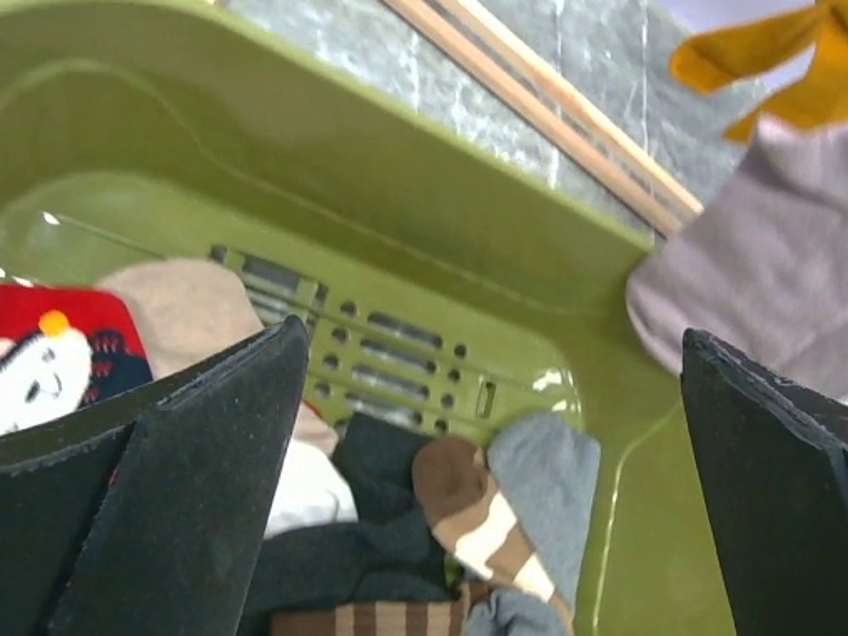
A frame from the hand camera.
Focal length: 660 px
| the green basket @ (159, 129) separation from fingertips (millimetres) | 213 |
